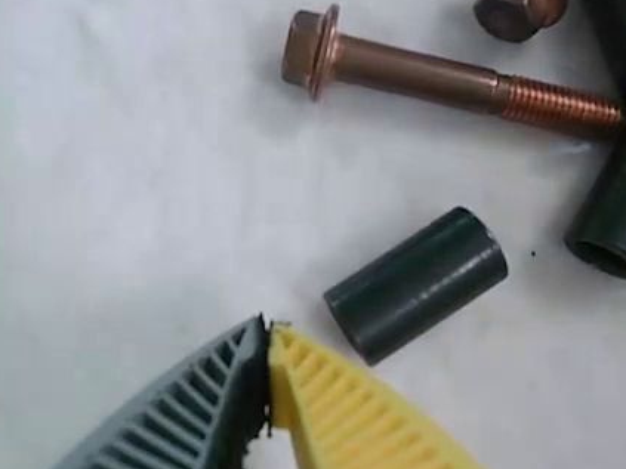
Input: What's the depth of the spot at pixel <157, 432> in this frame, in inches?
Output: 4.0 in or so.
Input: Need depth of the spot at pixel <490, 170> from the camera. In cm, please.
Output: That's 14.4 cm.
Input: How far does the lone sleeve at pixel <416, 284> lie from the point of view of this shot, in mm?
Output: It's 135 mm away.
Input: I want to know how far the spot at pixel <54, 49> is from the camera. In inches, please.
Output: Maybe 6.2 in.
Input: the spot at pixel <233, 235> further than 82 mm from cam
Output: yes
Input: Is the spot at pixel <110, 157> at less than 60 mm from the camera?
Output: no
